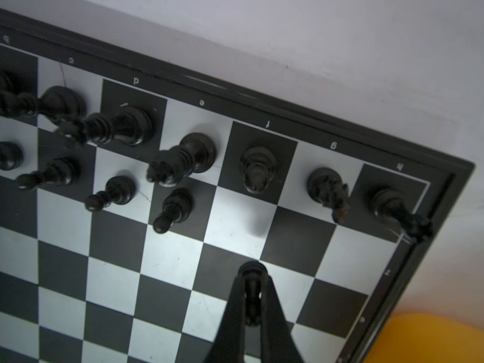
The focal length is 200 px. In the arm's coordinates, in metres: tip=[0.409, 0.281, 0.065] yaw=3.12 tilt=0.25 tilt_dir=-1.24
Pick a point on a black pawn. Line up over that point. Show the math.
Black pawn: pixel (252, 293)
Where the gripper would land: (252, 249)
Error right in the image ≈ 0.003 m
Error up in the image ≈ 0.004 m
Image right, in the arm's axes = (cos(yaw), sin(yaw)) = (cos(3.12), sin(3.12)) = (-1.000, 0.022)
Image up, in the arm's axes = (-sin(yaw), cos(yaw)) = (-0.022, -1.000)
Move = error right * image right + error up * image up = 0.003 * (-1.000, 0.022) + 0.004 * (-0.022, -1.000) = (-0.003, -0.004) m
Target = tip + move = (0.409, 0.281) + (-0.003, -0.004) = (0.406, 0.277) m
Length of the move = sqrt((-0.003)^2 + (-0.004)^2) = 0.005 m
Already lined up (within 0.02 m)? 0.005 < 0.02, so yes
